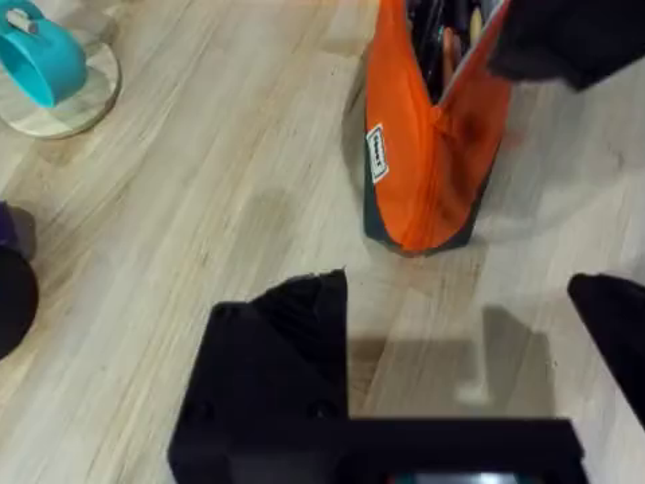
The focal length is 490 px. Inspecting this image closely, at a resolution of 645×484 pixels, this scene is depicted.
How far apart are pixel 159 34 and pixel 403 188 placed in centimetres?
26.9

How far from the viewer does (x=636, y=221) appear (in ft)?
1.151

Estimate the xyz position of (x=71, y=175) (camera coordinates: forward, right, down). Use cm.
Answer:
(39.6, -19.6, -5.2)

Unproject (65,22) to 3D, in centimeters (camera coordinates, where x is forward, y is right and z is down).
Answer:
(44.0, -22.3, -19.1)

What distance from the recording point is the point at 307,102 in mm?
399

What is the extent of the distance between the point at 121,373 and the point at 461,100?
28.9 cm

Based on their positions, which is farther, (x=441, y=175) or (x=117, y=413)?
(x=117, y=413)

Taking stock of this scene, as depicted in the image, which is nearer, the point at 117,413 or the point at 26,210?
the point at 117,413

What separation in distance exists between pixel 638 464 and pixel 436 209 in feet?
0.700

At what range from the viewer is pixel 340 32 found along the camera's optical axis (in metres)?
0.416

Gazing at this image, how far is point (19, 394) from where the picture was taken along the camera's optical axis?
34.9 centimetres

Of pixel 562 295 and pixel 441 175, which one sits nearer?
pixel 441 175

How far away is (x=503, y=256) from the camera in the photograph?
1.152ft

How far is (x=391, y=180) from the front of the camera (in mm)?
318

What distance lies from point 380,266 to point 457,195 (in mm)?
81

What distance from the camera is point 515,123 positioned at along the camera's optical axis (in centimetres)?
38.1

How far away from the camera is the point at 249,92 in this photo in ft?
1.331

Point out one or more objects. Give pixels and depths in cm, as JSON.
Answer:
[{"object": "bag", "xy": [413, 160], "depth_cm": 29.1}, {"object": "wooden coaster", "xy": [66, 118], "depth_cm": 40.1}]
